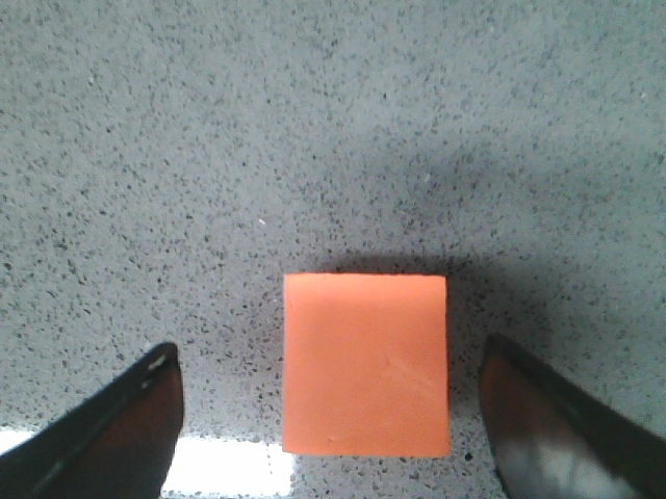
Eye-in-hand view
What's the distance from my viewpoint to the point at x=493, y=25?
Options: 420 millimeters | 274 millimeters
274 millimeters
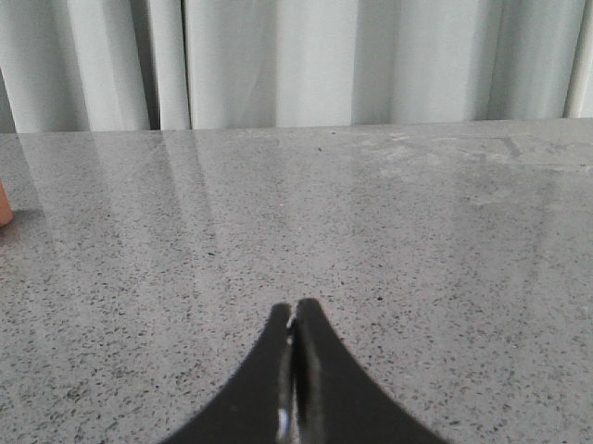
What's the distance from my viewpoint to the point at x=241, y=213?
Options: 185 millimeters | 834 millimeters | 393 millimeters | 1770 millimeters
393 millimeters
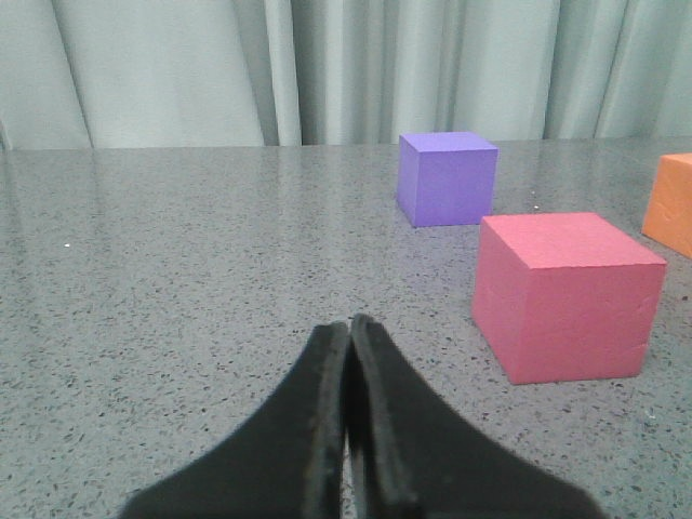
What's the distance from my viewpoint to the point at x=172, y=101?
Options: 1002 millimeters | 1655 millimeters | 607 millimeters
607 millimeters
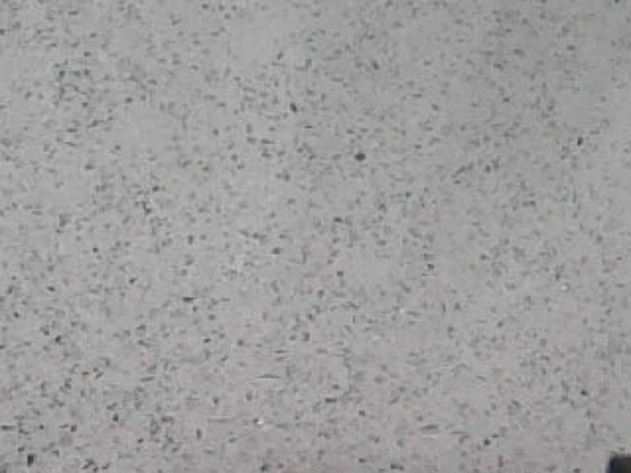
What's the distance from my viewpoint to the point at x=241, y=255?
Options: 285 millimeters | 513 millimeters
285 millimeters
